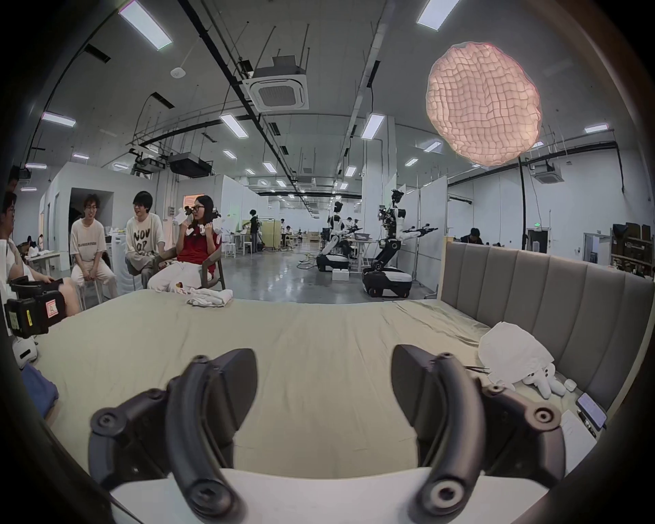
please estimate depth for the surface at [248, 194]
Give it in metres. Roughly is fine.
About 6.91 metres
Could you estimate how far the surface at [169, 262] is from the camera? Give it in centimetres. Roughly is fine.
About 127 centimetres
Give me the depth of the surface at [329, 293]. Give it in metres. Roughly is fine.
About 2.81 metres
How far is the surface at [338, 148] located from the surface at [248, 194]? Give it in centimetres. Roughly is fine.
About 403 centimetres
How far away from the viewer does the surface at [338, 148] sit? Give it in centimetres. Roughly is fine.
About 687 centimetres
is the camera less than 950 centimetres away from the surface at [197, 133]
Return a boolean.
True
